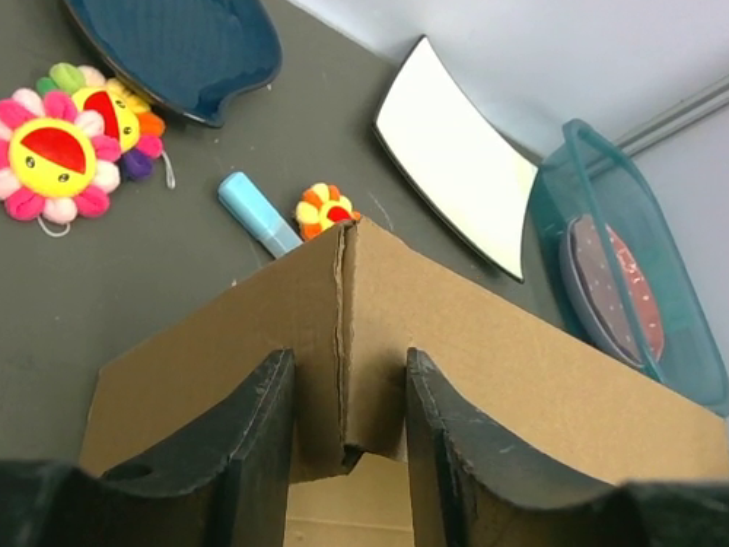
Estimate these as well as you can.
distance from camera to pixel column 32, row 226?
27.5cm
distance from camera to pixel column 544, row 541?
4.7cm
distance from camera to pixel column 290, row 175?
42.4cm
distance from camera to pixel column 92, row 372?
26.7cm
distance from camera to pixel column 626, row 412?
22.9cm
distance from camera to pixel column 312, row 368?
14.3cm
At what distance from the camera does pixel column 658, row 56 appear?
72.0cm
